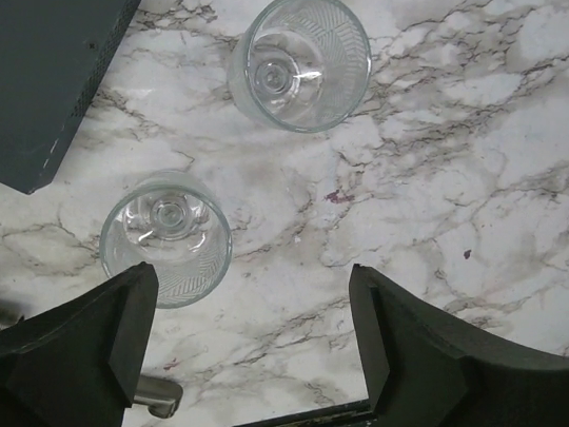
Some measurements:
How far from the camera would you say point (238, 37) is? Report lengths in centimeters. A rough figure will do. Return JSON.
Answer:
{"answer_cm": 31}
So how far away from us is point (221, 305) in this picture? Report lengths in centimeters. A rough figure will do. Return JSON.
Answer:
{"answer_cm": 35}
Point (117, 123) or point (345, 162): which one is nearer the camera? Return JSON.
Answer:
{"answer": "point (117, 123)"}
